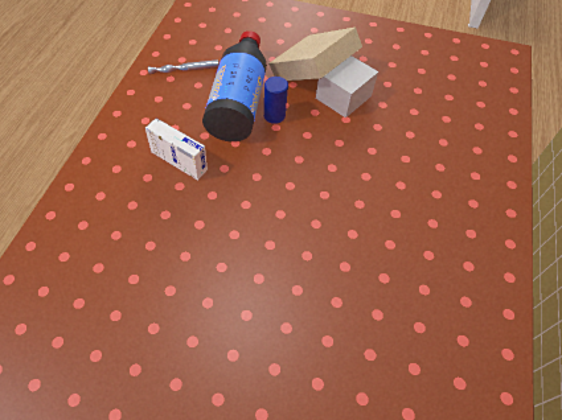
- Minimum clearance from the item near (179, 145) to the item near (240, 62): 3.8 cm
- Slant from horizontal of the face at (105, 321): 0°
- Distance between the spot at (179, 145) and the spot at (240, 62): 14.6 cm
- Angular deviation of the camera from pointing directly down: 32°
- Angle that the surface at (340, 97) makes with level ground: 89°
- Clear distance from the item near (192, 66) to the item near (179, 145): 12.9 cm
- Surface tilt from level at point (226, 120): 90°
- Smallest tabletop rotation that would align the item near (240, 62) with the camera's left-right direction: 82°
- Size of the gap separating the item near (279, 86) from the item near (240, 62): 0.6 cm
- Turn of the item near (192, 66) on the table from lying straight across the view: 11°
